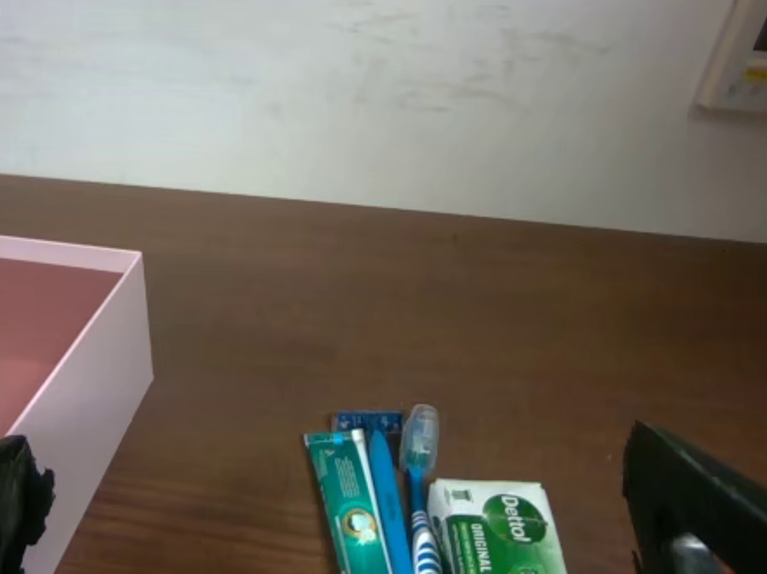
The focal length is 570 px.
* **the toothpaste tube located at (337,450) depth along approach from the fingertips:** 16cm
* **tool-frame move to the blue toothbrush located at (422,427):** Right by 6cm; down by 14cm; forward by 17cm
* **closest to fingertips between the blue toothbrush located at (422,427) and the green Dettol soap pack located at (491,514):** The green Dettol soap pack
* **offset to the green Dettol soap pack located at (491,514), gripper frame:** Right by 8cm; down by 14cm; forward by 11cm
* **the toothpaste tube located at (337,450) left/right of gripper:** Right
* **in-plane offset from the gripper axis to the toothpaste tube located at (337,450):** Right by 2cm; down by 15cm
